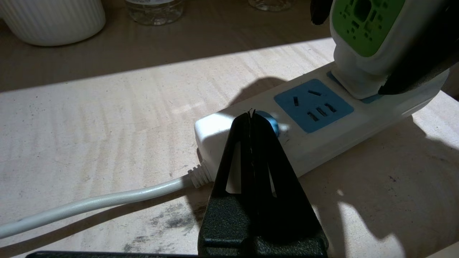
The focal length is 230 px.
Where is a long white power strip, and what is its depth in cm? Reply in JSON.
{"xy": [313, 147], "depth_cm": 11.6}
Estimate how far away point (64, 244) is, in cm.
11.7
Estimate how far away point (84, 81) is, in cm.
18.6
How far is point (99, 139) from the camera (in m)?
0.154
